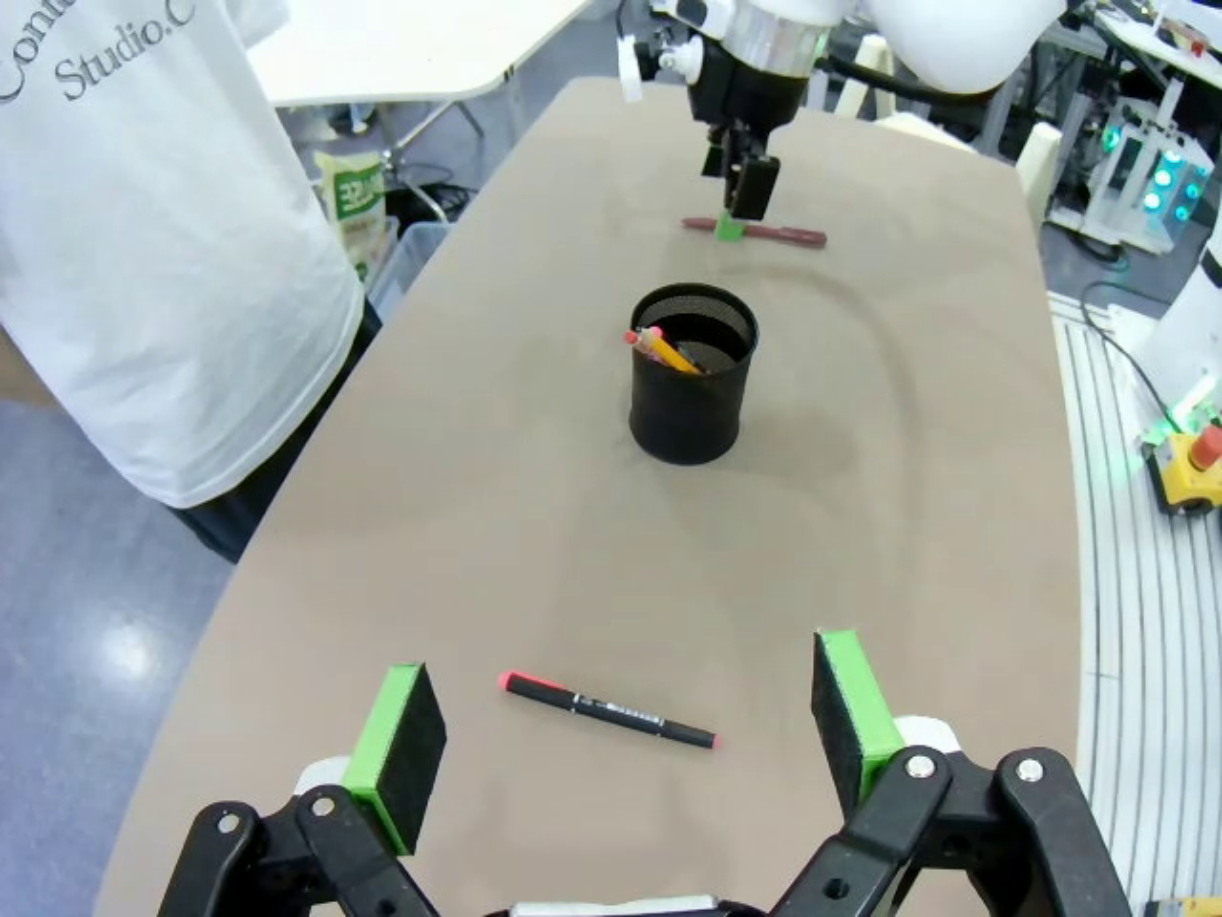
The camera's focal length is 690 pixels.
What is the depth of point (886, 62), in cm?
109.3
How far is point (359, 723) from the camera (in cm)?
39.9
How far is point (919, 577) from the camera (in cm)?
44.2
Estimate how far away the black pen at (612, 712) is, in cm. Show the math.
Physical size ≈ 13.5 cm
Edge pixels: (500, 678), (716, 744)
Size in the image = √((716 - 500)² + (744 - 678)²) = 226 px
Distance = focal length × physical size / size in the image = 690 × 13.5 / 226 = 41.2 cm
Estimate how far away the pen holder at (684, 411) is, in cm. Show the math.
Physical size ≈ 12.6 cm
Edge pixels: (694, 283), (694, 463)
Size in the image = 463 - 283 = 180 px
Distance = focal length × physical size / size in the image = 690 × 12.6 / 180 = 48.3 cm
